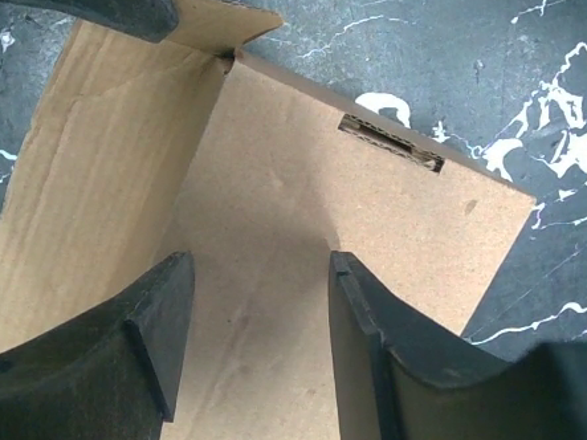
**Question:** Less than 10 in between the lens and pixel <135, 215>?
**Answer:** Yes

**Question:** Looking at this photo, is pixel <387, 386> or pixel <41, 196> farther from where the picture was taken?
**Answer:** Pixel <41, 196>

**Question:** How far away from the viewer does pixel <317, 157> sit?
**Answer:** 5.7 in

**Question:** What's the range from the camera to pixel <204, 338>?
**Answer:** 6.2 in

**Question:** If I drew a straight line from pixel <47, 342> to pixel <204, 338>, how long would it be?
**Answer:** 2.9 in

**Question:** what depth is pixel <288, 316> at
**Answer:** 6.3 in

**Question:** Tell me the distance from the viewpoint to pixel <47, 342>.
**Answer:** 3.4 in

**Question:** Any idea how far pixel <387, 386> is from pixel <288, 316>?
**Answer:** 3.4 in

